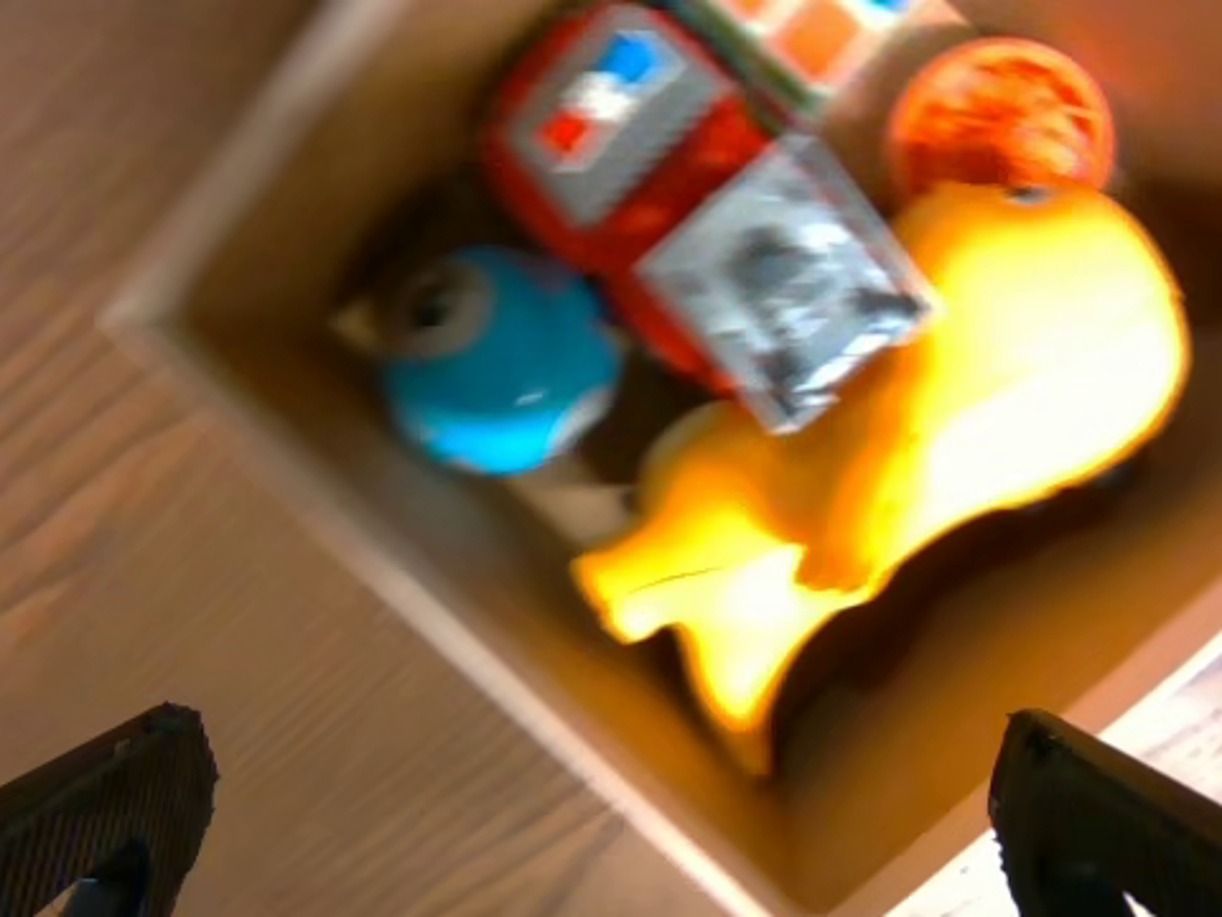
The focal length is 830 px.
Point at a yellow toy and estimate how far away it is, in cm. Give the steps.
Position in the image: (1004, 408)
Edge pixels: (682, 645), (1137, 222)
Span in pixels = sqrt((1137 - 682)^2 + (645 - 222)^2) = 621 px
True span ≈ 13.0 cm
Depth = focal length * true span / span in pixels = 830 * 13.0 / 621 = 17.4 cm
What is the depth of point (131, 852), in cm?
8.6
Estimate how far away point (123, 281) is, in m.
0.259
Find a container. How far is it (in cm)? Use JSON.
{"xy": [1073, 627], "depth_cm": 17.1}
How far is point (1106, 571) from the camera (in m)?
0.178
